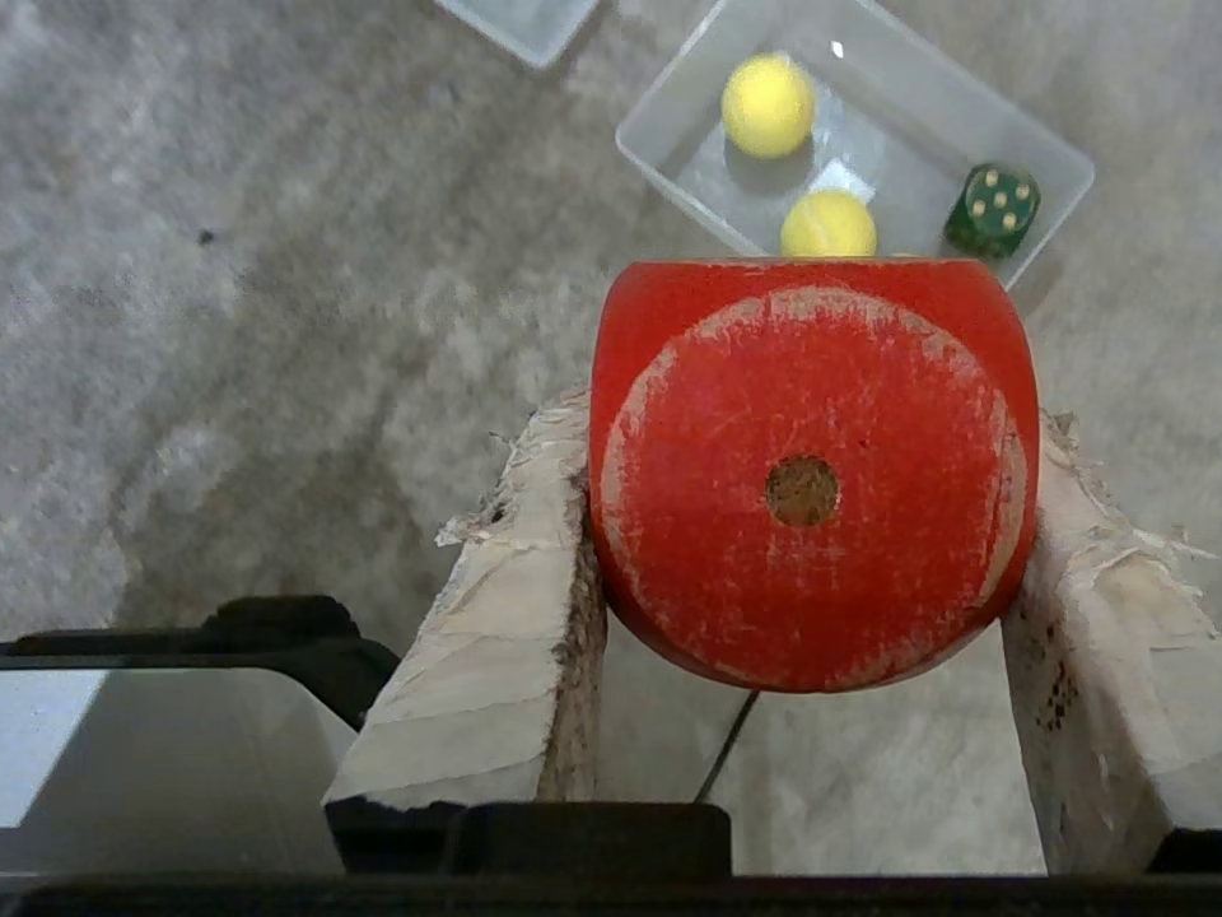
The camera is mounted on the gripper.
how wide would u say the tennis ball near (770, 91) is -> 2.5 inches
